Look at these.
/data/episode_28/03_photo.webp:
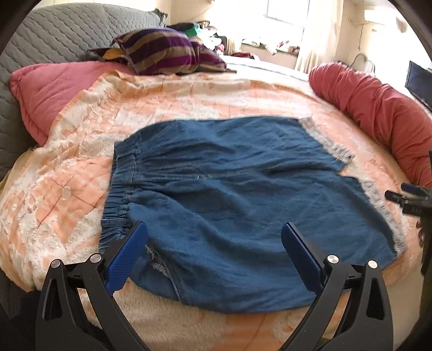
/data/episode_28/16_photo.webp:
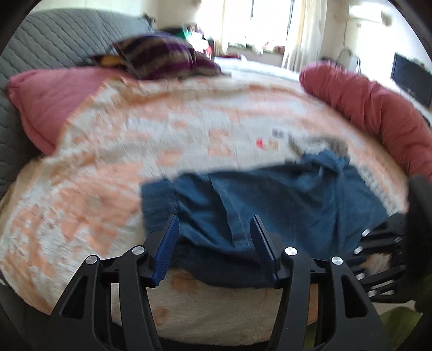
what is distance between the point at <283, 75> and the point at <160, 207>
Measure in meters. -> Straight-line distance, the point at <283, 75> to the point at <160, 207>: 1.45 m.
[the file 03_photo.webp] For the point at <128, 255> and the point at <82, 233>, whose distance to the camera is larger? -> Of the point at <128, 255> and the point at <82, 233>, the one farther from the camera is the point at <82, 233>.
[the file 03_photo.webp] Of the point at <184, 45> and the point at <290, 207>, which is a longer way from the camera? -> Of the point at <184, 45> and the point at <290, 207>, the more distant from the viewpoint is the point at <184, 45>.
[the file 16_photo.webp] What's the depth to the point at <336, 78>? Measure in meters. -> The point at <336, 78> has a depth from the camera of 0.55 m.
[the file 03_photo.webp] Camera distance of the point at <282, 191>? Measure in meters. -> Relative to the camera, the point at <282, 191> sits at a depth of 0.22 m.
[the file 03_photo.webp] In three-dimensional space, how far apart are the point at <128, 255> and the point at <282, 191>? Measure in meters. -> The real-world distance between the point at <128, 255> and the point at <282, 191> is approximately 0.20 m.
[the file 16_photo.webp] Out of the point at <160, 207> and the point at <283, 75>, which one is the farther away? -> Checking the point at <160, 207> against the point at <283, 75>, the farther from the camera turns out to be the point at <283, 75>.
